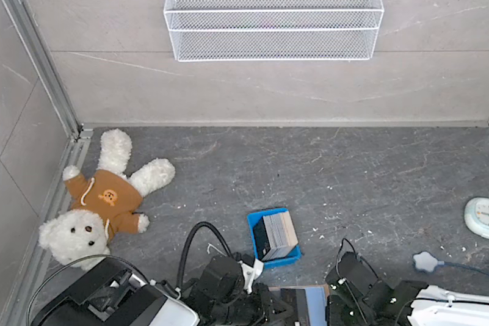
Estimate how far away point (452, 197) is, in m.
1.082
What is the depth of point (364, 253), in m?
0.986
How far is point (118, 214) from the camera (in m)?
0.980
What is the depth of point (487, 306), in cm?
53.6
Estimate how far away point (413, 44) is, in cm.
107.0
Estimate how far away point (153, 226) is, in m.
1.032
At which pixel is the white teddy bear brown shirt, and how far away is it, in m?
(105, 201), 0.974 m
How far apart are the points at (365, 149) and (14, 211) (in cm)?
85.9
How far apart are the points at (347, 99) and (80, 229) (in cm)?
73.8
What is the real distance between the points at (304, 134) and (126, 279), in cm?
76.0
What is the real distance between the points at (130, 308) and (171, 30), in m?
0.590
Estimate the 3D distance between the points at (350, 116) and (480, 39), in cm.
37.1
